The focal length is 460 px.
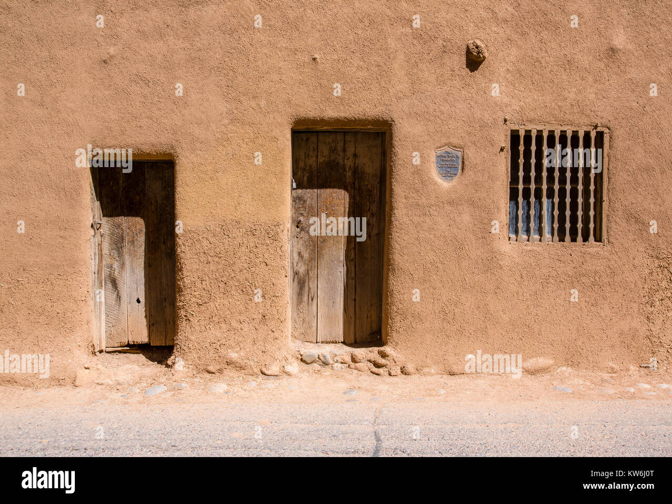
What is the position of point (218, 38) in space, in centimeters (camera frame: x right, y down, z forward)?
(-113, -206, 442)

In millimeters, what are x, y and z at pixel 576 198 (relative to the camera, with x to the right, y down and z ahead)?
(2495, -554, 4732)

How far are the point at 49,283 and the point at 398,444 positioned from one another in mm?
3564

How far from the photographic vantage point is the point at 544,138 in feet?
14.9

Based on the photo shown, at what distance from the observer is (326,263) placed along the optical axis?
15.6ft

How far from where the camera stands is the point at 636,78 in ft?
15.1

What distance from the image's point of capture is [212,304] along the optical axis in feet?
14.7

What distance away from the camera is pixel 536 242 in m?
4.62

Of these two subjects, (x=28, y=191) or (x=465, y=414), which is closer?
(x=465, y=414)

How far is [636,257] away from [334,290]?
308 cm

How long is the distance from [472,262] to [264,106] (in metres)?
2.54

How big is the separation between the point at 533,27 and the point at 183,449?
4.84 metres

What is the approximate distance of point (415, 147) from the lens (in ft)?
14.7

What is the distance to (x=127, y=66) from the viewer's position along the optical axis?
4403 mm

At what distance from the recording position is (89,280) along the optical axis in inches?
178

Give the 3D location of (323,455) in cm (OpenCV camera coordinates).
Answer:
(-8, 128, 288)

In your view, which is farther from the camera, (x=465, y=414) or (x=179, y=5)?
(x=179, y=5)

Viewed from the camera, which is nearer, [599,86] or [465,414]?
[465,414]

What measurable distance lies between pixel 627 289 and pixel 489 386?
176 cm

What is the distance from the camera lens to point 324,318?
4786mm

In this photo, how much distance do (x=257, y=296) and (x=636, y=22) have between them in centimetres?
466
